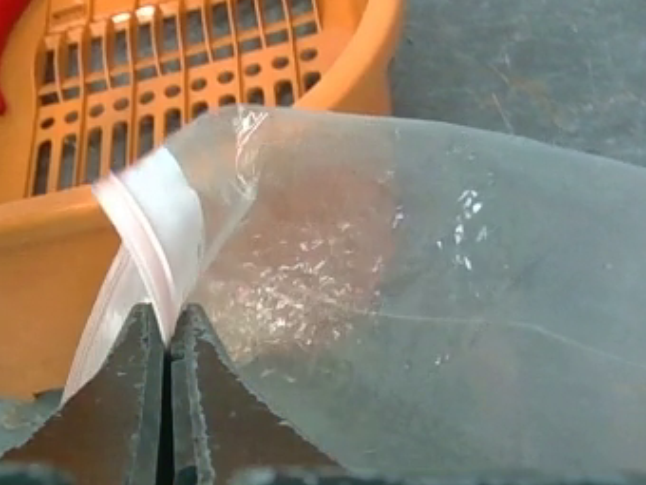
[request] Tell me by how much the surface at (190, 63) is farther from the camera than the surface at (348, 97). [cm]
[reply] 23.5
[request] Tell me by how much the surface at (35, 31) is farther from the camera than the surface at (629, 115). [cm]
[reply] 9.9
[request] How far away does the surface at (437, 54) sit from the point where this was shot (cm)?
[reply] 45.9
[request] In this image, is the surface at (316, 61) over 90 cm away from the camera? Write 1 for yes and 0 for no.
[reply] 0
[request] If you stretched a string from the surface at (348, 97) straight to the surface at (437, 54), how long would it be (cm)?
[reply] 24.0
[request] Depth of the surface at (437, 97) from the viewer (cm)?
[reply] 44.2
